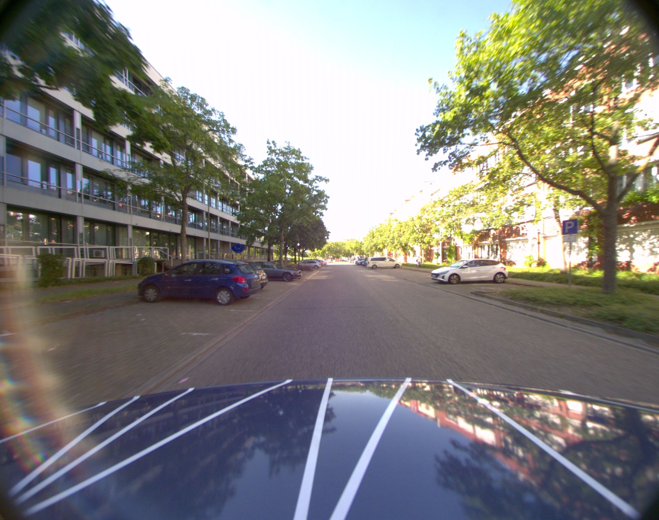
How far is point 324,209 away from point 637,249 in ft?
63.7

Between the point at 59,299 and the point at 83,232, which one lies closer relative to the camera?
the point at 59,299

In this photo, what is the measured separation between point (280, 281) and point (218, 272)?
9.49 meters

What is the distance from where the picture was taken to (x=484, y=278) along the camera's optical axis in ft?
43.0

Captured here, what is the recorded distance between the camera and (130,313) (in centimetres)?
691

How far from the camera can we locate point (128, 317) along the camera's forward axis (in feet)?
21.2

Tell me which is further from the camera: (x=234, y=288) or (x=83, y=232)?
(x=83, y=232)

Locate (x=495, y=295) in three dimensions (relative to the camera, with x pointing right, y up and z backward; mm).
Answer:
(6670, -1331, -9372)

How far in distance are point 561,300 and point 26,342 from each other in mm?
12993

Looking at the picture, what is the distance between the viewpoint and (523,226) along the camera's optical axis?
2191 centimetres

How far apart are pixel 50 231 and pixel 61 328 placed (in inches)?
621

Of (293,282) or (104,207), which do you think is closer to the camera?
(293,282)

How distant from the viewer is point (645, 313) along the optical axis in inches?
202

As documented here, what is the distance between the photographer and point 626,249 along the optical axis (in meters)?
14.4

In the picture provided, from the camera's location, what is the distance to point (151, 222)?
2157 centimetres

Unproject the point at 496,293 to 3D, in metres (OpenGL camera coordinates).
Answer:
(7.23, -1.33, -10.07)

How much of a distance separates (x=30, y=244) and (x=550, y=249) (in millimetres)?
36047

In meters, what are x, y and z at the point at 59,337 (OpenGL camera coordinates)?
(-5.74, -1.57, -4.89)

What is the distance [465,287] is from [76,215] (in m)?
24.7

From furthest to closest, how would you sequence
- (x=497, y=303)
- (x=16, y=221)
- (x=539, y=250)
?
1. (x=539, y=250)
2. (x=16, y=221)
3. (x=497, y=303)

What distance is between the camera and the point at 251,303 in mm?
8731

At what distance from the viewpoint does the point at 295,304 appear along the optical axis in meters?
8.73

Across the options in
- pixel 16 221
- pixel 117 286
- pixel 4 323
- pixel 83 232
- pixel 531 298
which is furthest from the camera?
pixel 83 232
